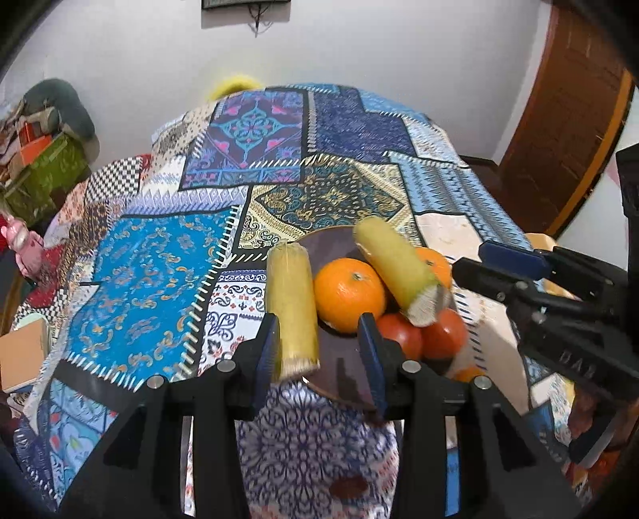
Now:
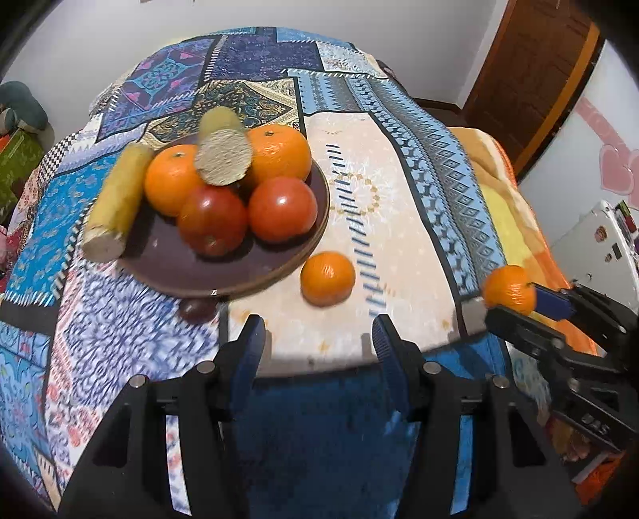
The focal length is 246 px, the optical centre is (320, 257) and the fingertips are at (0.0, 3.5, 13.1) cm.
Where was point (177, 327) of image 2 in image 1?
[363, 431]
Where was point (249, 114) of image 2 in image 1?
[372, 209]
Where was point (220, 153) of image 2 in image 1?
[427, 303]
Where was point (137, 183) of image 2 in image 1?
[314, 301]
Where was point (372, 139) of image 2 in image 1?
[476, 251]
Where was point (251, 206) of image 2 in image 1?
[426, 335]
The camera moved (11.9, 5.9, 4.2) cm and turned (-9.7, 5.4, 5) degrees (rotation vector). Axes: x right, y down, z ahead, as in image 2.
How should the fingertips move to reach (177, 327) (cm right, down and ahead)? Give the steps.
Same point in image 1: (363, 431)
Lens distortion: too large to triangulate
Estimated depth ≈ 13.3 cm
Right of the camera ≈ -9.1 cm
Down from the camera ≈ 4.4 cm
From the fingertips = (right, down, depth) - fingertips = (-9.1, 4.4, 13.3) - (0.0, 3.5, 13.1) = (-9.1, 0.9, 0.2) cm
Between the fingers? no
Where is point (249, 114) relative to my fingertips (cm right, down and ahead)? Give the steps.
Same point in image 1: (372, 209)
Lens distortion: too large to triangulate
Estimated depth ≈ 26.0 cm
Right of the camera ≈ -8.8 cm
Down from the camera ≈ -17.8 cm
From the fingertips = (right, down, depth) - fingertips = (-8.8, -17.8, 26.0) - (0.0, 3.5, 13.1) = (-8.8, -21.3, 12.9) cm
Between the fingers? no
